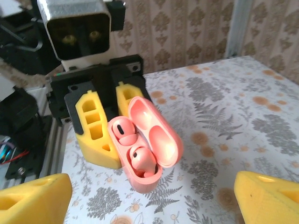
Q: fingertip offset to the case at pixel [163, 135] in gripper frame? Reply in plain English.
Answer:
The case at pixel [163, 135] is 0.3 inches right, 0.2 inches up and 1.3 inches forward.
